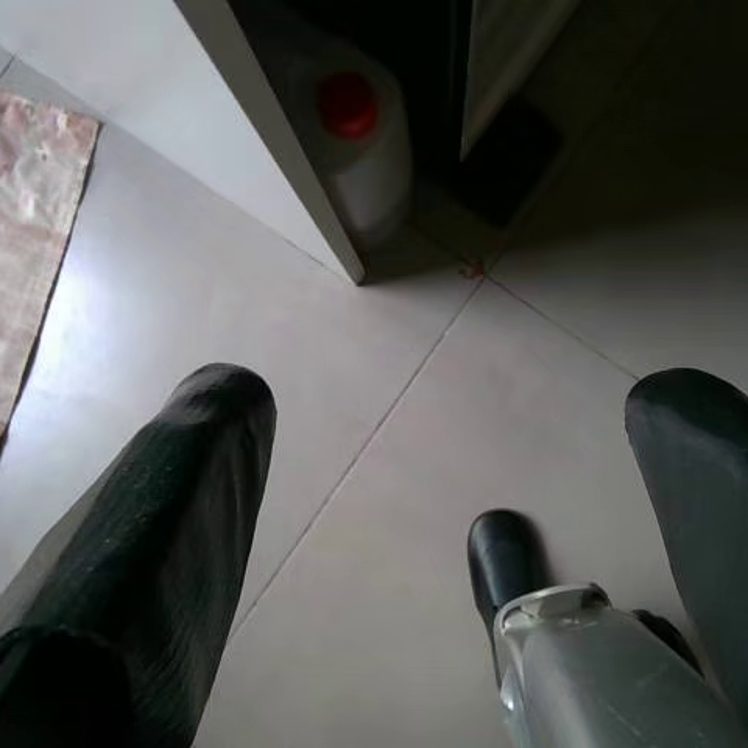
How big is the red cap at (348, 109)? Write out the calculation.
Actual size ≈ 4.4 cm
Edges: (348, 72), (348, 137)
Size in the image = 137 - 72 = 65 px
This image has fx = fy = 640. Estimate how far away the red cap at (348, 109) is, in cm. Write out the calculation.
Depth = focal length × actual size / size in the image = 640 × 4.4 / 65 = 43.3 cm
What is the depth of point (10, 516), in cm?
69.3
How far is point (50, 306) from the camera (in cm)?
70.8
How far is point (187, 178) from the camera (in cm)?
70.8
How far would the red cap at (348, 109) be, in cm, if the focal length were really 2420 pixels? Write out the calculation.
Depth = focal length × actual size / size in the image = 2420 × 4.4 / 65 = 163.8 cm
